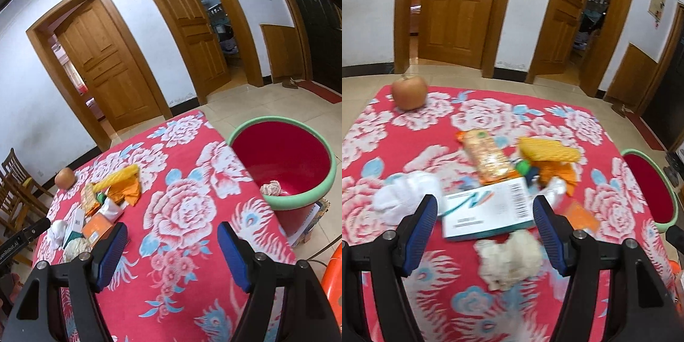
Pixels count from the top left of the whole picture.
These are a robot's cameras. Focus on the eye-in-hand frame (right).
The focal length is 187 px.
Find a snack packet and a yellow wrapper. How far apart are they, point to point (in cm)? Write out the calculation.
Snack packet: pixel (486, 155), depth ≈ 24.7 cm
Yellow wrapper: pixel (547, 152), depth ≈ 23.4 cm
Offset in the image plane ≈ 7.9 cm
Depth offset = 24.7 - 23.4 = 1.3 cm
Straight-line distance = sqrt(offset in the image plane^2 + depth offset^2) = sqrt(7.9^2 + 1.3^2) = 8.0 cm
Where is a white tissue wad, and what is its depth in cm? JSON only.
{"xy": [408, 195], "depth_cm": 16.5}
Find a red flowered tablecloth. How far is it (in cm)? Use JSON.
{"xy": [374, 143], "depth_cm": 25.3}
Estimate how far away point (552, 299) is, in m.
0.140
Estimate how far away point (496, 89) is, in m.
1.626
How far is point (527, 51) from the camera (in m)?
1.596
